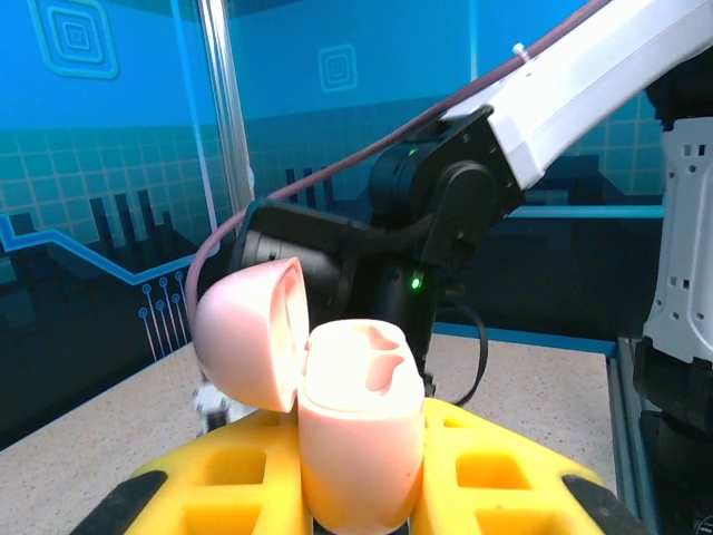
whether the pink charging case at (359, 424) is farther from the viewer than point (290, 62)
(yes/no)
No
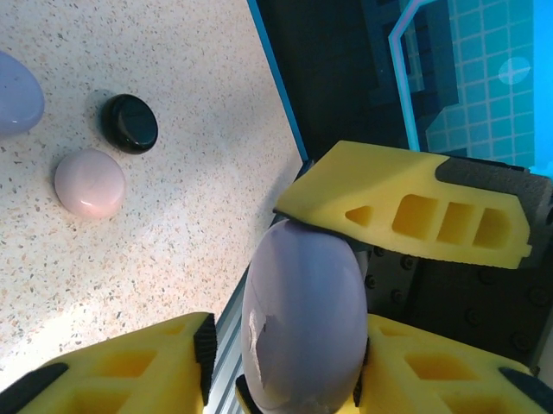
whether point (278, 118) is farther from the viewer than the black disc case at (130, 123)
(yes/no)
Yes
